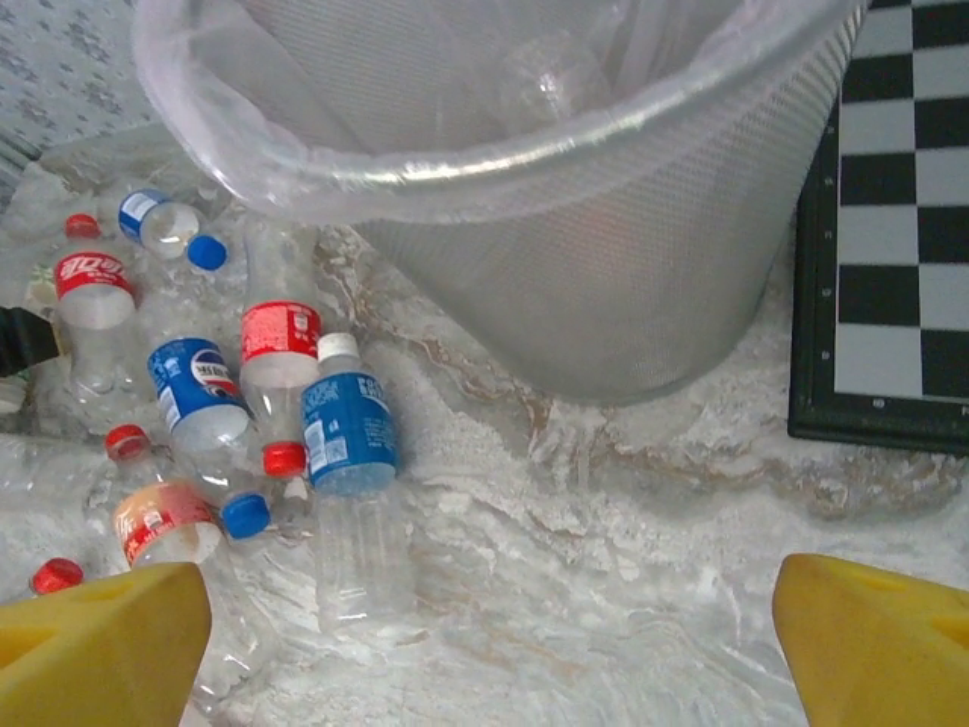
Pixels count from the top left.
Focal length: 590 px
**Give the horizontal direction the white cap at (335, 344) has to move in to be centred in the image.**
Right

**left or right: which way must the black-and-white checkerboard at (880, 377) shift to be centred horizontally in the frame?**
Left

**With the white-capped bottle at (365, 576) as the goal, is the required motion of the black-and-white checkerboard at (880, 377) to the left or to the right in the image?**
Left

**Image-space vertical direction needed to move the white-capped bottle at (365, 576) onto the black-and-white checkerboard at (880, 377): up or down?**
Up

